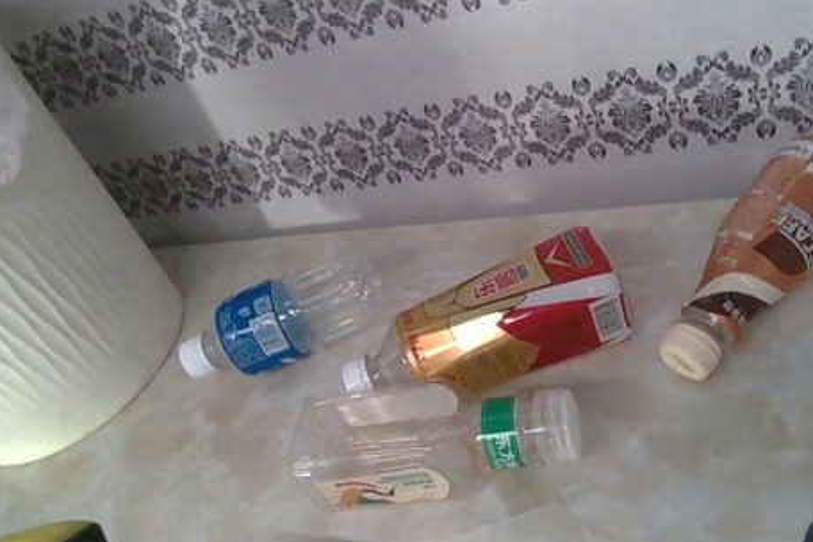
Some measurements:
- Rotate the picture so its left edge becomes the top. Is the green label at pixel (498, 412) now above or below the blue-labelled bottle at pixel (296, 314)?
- Below.
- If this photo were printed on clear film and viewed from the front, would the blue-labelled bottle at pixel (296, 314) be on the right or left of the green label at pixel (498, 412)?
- Left.
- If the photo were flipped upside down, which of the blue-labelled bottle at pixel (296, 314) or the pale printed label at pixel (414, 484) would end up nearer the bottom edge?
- The blue-labelled bottle.
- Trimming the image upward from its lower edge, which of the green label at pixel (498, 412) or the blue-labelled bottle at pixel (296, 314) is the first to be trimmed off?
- The green label.
